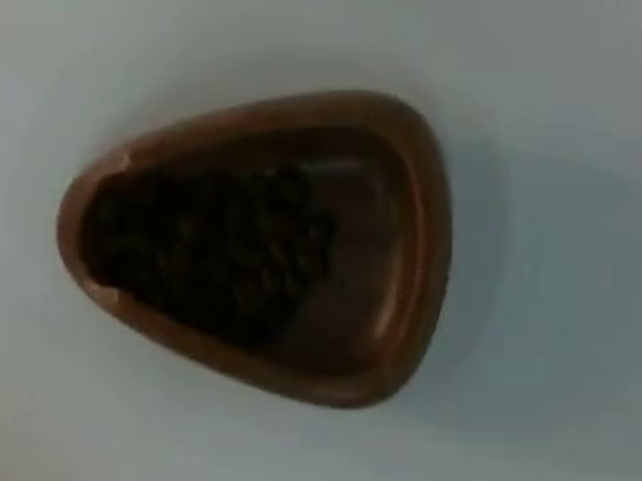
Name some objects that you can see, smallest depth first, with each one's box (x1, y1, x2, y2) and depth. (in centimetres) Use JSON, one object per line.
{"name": "brown wooden bowl", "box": [57, 92, 450, 407], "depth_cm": 28.7}
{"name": "dark coffee bean", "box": [84, 190, 127, 233], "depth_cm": 29.1}
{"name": "dark coffee bean", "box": [143, 284, 170, 311], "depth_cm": 29.1}
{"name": "dark coffee bean", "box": [98, 229, 153, 256], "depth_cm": 29.2}
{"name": "dark coffee bean", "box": [143, 172, 184, 207], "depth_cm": 29.2}
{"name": "dark coffee bean", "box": [166, 244, 194, 282], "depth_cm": 29.2}
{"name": "dark coffee bean", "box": [198, 262, 231, 289], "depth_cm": 29.4}
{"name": "dark coffee bean", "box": [204, 172, 241, 207], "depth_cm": 29.4}
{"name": "dark coffee bean", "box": [221, 196, 247, 237], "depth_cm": 29.5}
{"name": "dark coffee bean", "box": [239, 170, 272, 201], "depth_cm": 29.5}
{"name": "dark coffee bean", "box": [227, 240, 264, 270], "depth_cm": 29.5}
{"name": "dark coffee bean", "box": [270, 166, 311, 209], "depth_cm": 29.5}
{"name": "dark coffee bean", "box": [268, 213, 299, 244], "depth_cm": 29.5}
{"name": "dark coffee bean", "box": [254, 266, 282, 301], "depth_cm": 29.6}
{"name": "dark coffee bean", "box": [307, 209, 337, 242], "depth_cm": 29.6}
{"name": "dark coffee bean", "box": [280, 270, 307, 301], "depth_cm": 29.7}
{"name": "dark coffee bean", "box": [298, 248, 329, 284], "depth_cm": 29.7}

